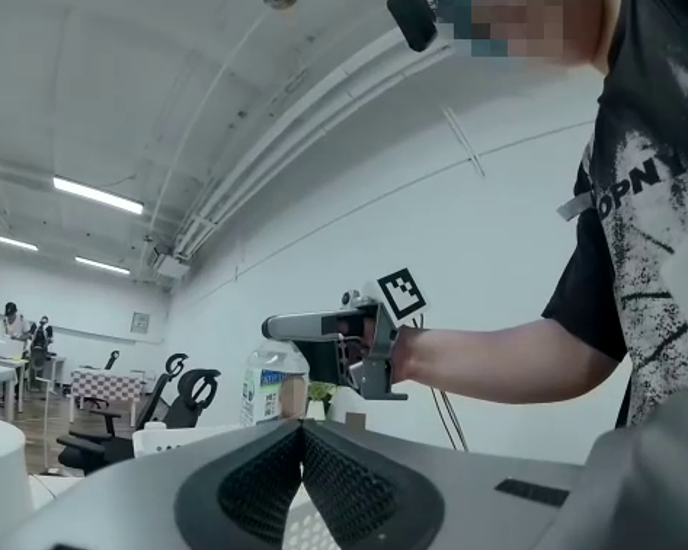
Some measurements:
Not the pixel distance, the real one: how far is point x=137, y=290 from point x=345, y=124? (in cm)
597.2 centimetres
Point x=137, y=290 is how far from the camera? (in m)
4.158 metres
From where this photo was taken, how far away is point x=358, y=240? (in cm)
151.7 centimetres
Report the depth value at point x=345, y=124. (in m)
2.022 metres
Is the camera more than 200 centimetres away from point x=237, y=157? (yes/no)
yes
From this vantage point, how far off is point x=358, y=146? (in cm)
181.0 centimetres
